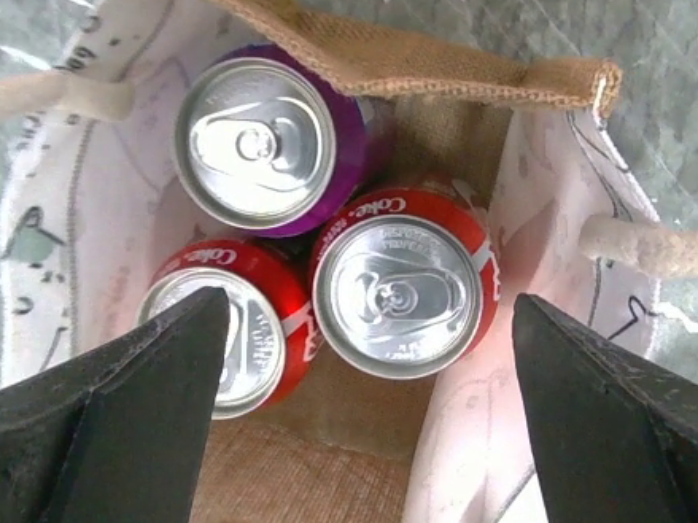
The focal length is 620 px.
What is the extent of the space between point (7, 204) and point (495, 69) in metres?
0.200

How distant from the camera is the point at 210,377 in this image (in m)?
0.139

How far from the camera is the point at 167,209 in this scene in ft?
0.793

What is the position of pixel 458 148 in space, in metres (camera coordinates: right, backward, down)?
(0.052, -0.292, -0.054)

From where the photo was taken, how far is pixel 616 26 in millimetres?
269

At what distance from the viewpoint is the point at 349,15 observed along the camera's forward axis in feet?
0.953

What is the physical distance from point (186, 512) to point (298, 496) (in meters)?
0.136

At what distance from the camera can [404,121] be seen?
0.293 m

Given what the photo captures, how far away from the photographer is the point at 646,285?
6.12 inches

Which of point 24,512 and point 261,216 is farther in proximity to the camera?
point 261,216

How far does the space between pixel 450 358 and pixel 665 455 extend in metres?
0.126

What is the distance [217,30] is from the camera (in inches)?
8.15

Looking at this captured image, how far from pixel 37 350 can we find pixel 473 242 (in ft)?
0.449

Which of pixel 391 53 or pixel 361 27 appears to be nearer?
pixel 391 53

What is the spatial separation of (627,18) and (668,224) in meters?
0.097

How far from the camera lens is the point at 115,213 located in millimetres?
211

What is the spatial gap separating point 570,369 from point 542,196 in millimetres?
144

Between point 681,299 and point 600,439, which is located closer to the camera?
point 600,439

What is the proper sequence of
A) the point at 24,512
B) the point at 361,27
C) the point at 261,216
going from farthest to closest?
the point at 361,27 > the point at 261,216 > the point at 24,512

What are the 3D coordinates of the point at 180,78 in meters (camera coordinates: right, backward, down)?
(-0.057, -0.210, -0.062)

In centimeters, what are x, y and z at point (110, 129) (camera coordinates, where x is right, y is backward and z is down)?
(-7.3, -19.2, -4.1)

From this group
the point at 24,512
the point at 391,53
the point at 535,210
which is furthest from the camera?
the point at 391,53

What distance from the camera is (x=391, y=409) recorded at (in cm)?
32.6
